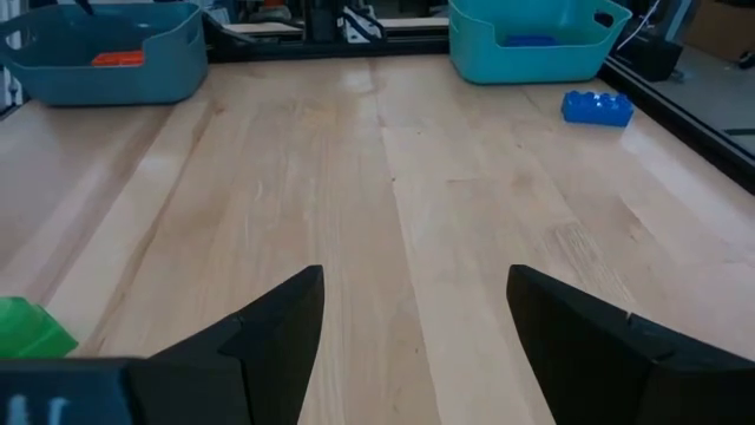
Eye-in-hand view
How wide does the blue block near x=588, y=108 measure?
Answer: That'd be about 31 mm.
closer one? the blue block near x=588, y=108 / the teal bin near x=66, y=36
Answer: The blue block is closest.
